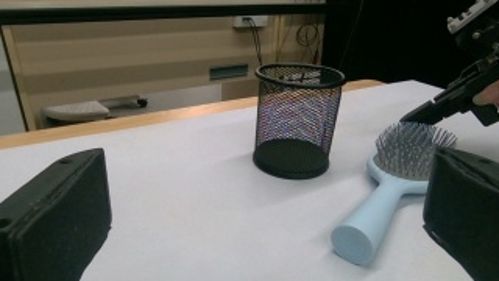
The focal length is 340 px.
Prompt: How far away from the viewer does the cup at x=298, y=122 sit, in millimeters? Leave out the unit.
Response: 319

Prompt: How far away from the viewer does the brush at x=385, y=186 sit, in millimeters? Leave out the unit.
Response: 293

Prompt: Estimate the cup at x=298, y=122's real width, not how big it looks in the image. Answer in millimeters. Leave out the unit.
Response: 78

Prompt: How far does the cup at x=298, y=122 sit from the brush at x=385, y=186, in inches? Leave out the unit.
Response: 3.7

